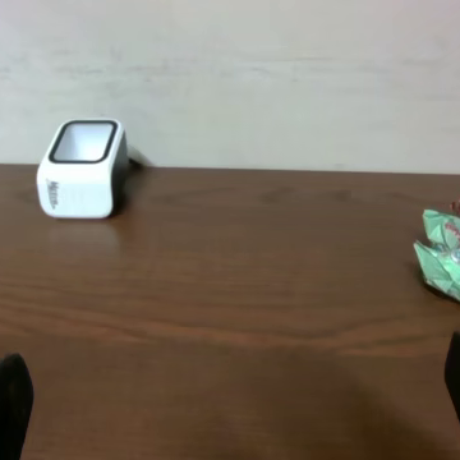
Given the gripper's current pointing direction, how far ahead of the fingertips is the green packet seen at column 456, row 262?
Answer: 23.6 centimetres
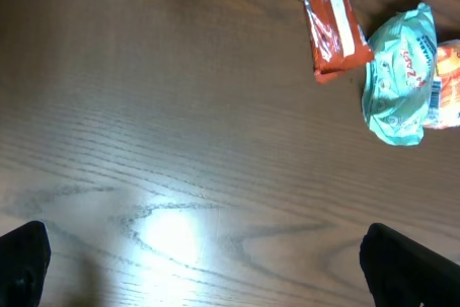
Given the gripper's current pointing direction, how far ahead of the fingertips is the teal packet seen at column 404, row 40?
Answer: 19.9 centimetres
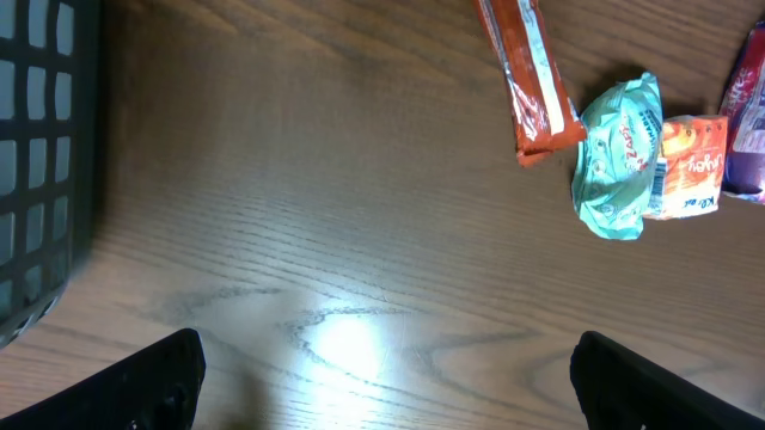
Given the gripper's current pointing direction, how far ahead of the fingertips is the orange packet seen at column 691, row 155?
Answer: 19.4 centimetres
